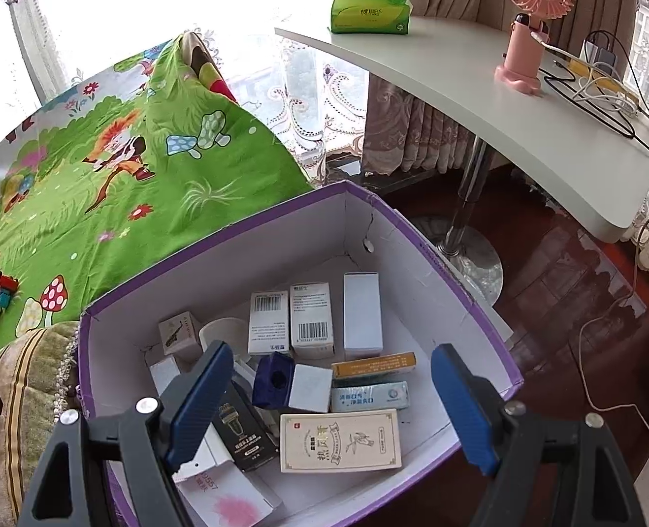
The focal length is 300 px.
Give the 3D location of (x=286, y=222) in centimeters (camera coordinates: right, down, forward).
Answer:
(-3.7, -3.9, 29.0)

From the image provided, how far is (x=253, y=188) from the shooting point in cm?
30.1

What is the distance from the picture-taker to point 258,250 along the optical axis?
0.981ft

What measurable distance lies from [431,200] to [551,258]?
1.944 ft

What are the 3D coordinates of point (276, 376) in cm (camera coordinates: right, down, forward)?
(-4.4, 10.3, 26.0)

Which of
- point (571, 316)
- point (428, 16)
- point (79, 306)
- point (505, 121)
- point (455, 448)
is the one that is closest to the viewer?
point (455, 448)

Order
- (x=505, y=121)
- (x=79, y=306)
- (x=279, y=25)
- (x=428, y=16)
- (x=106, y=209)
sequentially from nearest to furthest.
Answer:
(x=505, y=121)
(x=79, y=306)
(x=106, y=209)
(x=279, y=25)
(x=428, y=16)

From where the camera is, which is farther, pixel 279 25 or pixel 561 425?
pixel 279 25

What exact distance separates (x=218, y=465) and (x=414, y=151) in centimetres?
106.5

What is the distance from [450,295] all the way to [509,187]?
53.43 inches

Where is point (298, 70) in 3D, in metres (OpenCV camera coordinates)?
(-0.071, -0.503, 0.674)

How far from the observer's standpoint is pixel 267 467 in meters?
0.234

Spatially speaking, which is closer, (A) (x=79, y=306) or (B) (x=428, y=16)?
(A) (x=79, y=306)

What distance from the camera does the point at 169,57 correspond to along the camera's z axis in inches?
15.73

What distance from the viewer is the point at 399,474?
0.188 m

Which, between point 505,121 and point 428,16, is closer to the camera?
point 505,121

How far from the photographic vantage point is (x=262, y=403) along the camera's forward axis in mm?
241

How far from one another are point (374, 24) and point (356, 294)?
428 mm

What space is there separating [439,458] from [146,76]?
2.539ft

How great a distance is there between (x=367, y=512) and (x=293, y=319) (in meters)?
0.190

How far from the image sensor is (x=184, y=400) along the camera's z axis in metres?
0.076

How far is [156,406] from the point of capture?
0.229 ft

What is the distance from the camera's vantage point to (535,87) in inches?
9.85
